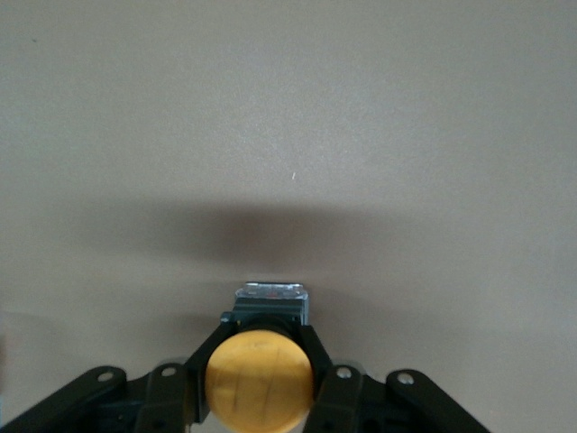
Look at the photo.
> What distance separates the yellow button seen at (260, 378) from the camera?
12.2 cm
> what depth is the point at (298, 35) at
18.3 cm
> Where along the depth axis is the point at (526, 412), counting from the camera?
20.7 cm
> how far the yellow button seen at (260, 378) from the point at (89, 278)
12.8 cm
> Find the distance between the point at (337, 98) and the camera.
18.7 cm
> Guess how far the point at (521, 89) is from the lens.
18.7 cm
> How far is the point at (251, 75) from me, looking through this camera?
18.5 cm
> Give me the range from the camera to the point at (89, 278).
19.5 cm
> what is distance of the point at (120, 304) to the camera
19.7 cm
